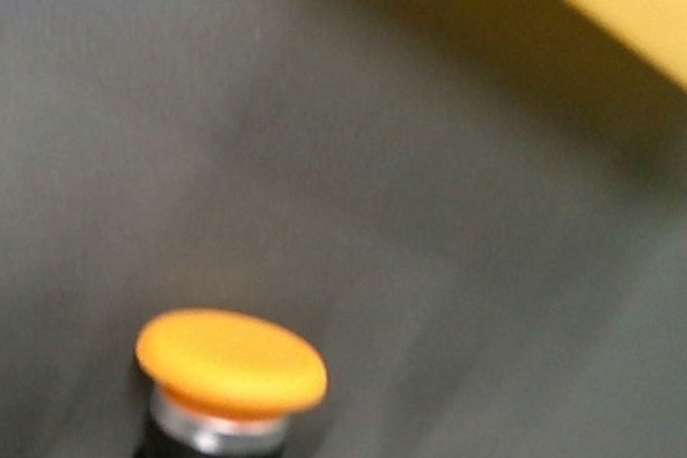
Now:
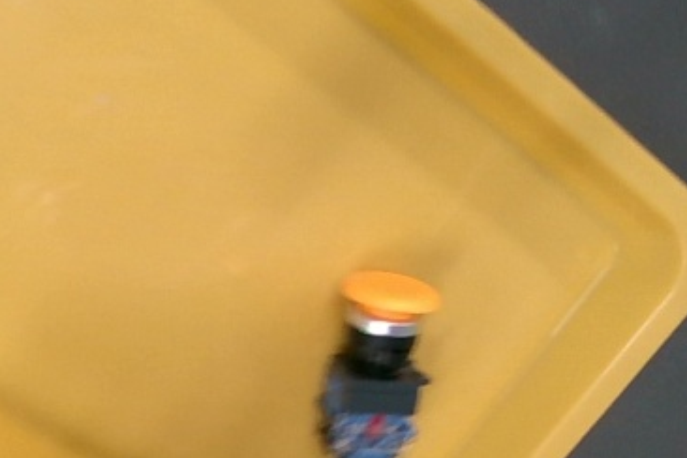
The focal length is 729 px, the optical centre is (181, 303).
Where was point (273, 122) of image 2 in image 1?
out of view
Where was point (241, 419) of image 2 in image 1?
out of view
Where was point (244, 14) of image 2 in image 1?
out of view
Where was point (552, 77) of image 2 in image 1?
out of view
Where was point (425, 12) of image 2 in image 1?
out of view
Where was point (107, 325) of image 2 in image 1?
out of view
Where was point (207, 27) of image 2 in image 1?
out of view
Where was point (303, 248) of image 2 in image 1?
out of view
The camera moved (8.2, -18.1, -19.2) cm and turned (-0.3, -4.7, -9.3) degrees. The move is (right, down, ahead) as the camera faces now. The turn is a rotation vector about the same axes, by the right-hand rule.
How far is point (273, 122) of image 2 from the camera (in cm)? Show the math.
Same point in image 1: out of view, so can't triangulate
Estimated depth ≈ 29.1 cm
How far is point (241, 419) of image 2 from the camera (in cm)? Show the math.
Same point in image 1: out of view, so can't triangulate
Estimated depth ≈ 32.6 cm
